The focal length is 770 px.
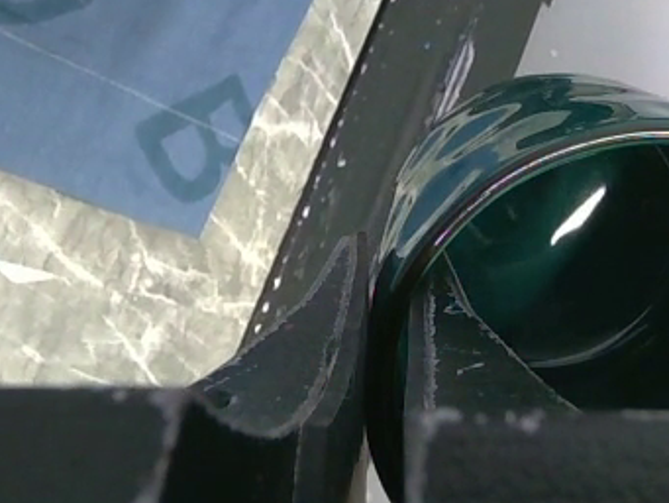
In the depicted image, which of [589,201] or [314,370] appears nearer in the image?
[314,370]

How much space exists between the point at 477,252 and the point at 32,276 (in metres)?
0.204

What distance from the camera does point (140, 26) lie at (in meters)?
0.315

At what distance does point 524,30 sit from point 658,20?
0.572 ft

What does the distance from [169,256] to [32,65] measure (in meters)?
0.103

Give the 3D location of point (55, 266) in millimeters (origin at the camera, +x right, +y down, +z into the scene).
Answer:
(-111, 5, 328)

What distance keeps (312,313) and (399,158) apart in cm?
32.9

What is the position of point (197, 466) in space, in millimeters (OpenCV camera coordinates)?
(-7, 10, 40)

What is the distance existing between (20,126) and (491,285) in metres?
0.197

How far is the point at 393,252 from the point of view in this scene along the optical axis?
125mm

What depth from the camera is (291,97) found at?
1.228 ft

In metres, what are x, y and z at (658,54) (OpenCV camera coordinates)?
(0.261, -0.158, 0.580)

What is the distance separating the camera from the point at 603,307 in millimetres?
196

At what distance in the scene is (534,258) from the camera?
0.637 ft

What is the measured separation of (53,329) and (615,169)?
0.244 meters

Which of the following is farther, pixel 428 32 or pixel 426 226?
pixel 428 32

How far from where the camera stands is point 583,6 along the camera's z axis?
0.500m

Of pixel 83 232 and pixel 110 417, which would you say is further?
pixel 83 232

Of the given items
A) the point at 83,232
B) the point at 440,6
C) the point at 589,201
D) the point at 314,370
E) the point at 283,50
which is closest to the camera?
the point at 314,370

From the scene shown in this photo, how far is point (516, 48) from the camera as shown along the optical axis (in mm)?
464

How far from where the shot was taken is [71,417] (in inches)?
1.42

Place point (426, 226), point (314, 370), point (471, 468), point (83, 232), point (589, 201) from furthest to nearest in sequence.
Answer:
1. point (83, 232)
2. point (589, 201)
3. point (426, 226)
4. point (314, 370)
5. point (471, 468)

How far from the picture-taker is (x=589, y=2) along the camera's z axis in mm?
502
